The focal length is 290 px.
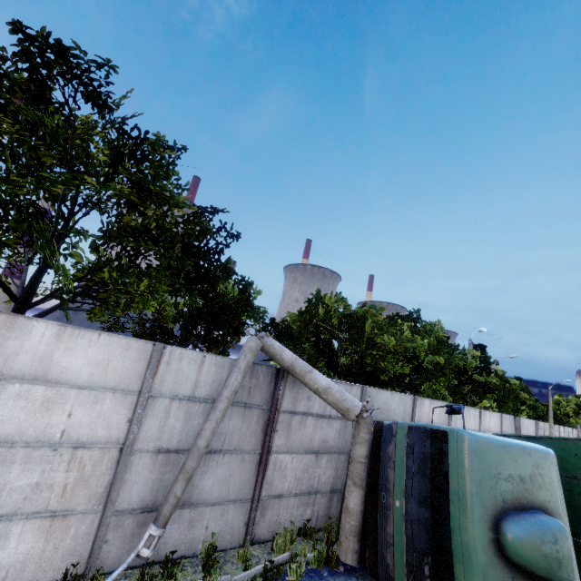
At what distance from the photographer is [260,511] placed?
6.43 metres

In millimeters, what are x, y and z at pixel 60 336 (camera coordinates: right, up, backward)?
(-3794, -756, -4789)

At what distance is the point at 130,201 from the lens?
24.6 ft

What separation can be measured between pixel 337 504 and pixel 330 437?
6.00ft

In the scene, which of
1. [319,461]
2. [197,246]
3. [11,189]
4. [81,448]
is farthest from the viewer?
[197,246]

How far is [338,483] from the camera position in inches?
308

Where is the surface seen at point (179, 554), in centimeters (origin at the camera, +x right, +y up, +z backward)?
(-208, -492, -542)

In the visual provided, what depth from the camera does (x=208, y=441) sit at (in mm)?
5535

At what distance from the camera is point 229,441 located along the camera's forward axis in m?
6.20

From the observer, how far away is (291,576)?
5.51 m

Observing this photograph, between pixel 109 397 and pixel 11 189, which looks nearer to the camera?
pixel 109 397

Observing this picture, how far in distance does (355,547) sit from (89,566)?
15.7 feet

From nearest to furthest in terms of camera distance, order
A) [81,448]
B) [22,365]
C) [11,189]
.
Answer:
[22,365] → [81,448] → [11,189]

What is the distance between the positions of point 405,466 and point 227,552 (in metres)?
4.01

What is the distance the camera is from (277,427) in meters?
6.76

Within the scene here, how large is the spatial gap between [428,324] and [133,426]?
13.5 m

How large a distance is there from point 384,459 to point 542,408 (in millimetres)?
62654

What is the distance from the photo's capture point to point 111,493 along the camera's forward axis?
4.89 metres

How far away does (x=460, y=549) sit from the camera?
4418 mm

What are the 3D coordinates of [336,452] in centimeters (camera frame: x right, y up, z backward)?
(123, -436, -781)

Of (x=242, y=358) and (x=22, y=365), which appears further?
(x=242, y=358)

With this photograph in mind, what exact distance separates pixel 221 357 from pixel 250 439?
199 cm

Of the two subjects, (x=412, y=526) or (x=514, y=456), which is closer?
(x=514, y=456)
